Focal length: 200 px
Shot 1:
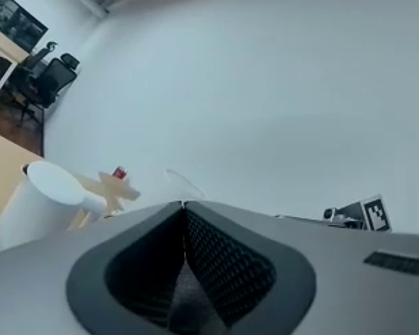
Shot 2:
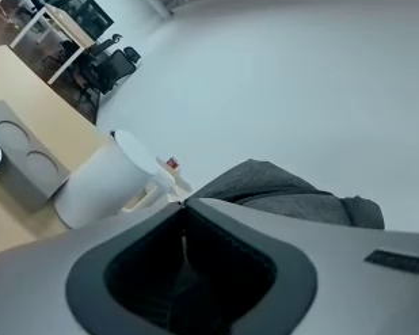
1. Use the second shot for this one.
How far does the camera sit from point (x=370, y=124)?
Roughly 25.9 inches.
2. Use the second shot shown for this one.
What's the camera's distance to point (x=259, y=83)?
Roughly 43.2 inches.
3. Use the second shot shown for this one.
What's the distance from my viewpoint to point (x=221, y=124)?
Roughly 44.5 inches.
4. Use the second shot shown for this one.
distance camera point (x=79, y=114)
Roughly 30.7 inches.
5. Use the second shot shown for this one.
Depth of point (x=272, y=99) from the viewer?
Roughly 39.2 inches.
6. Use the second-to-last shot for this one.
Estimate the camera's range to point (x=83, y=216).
Roughly 17.9 inches.
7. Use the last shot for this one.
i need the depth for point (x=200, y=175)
Roughly 41.2 inches.
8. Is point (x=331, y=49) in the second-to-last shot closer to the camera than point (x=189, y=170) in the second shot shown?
Yes.
